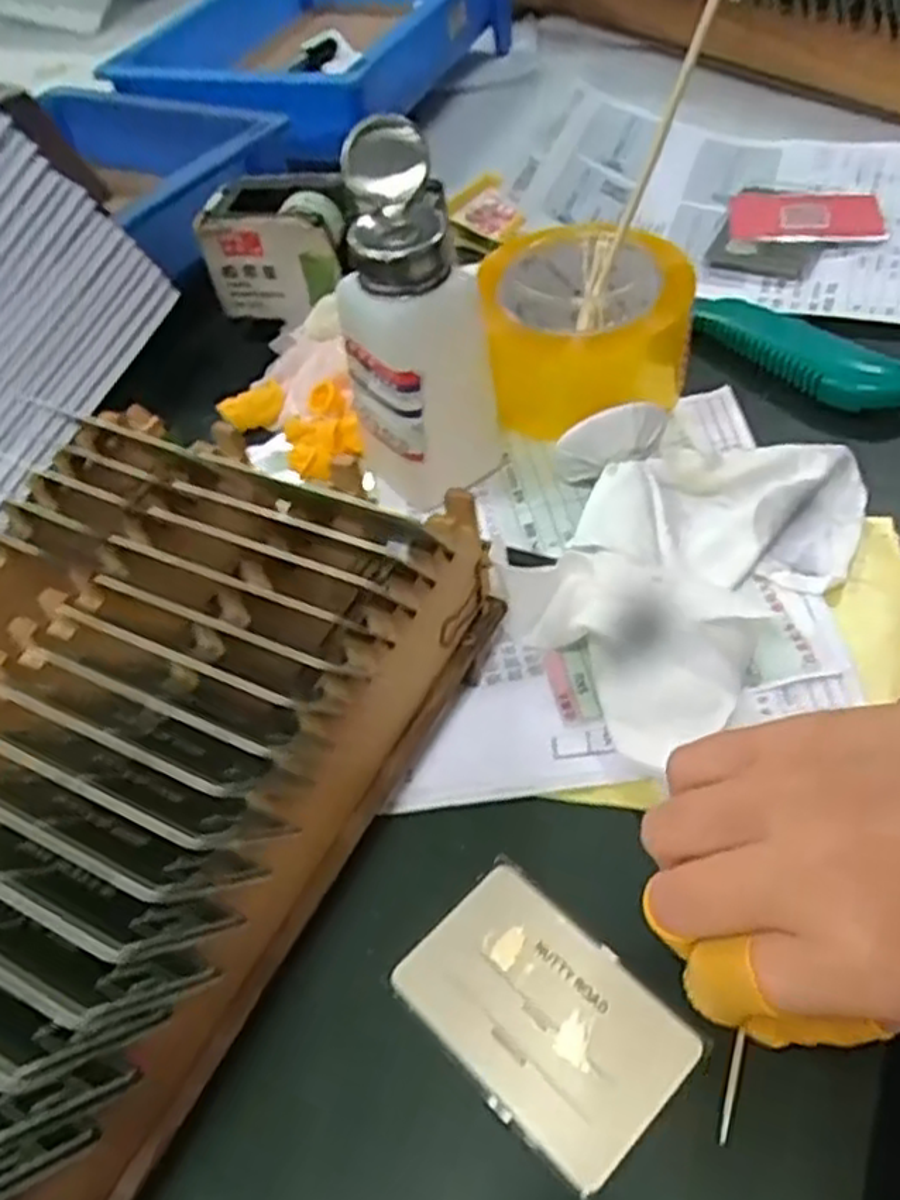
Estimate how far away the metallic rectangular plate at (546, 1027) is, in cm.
27.7
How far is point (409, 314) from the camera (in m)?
0.359
